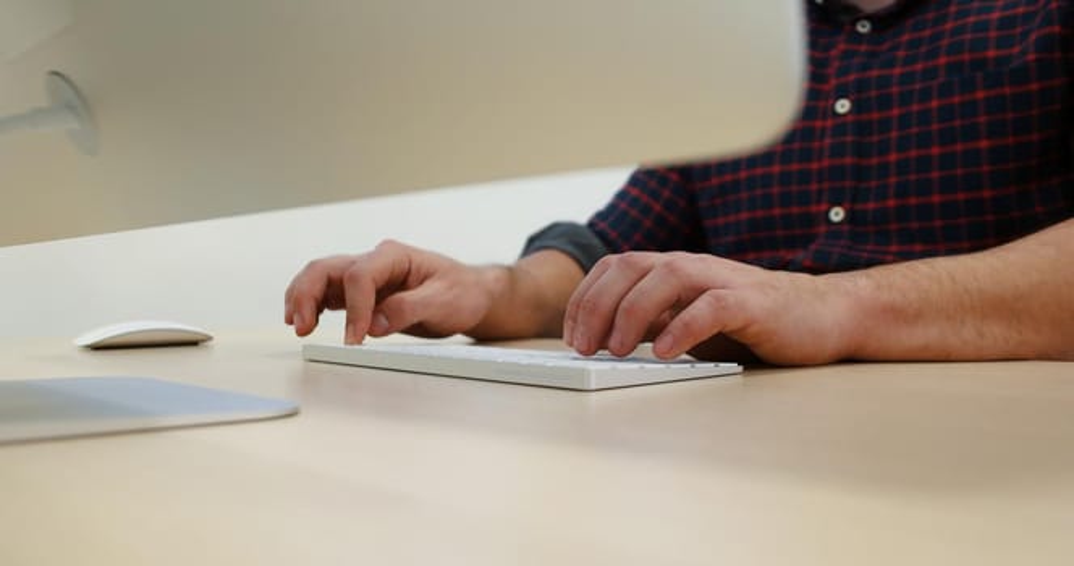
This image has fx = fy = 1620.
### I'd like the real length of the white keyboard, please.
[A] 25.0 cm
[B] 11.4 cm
A

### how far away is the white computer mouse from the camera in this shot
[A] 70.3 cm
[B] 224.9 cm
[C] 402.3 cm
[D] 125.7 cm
D

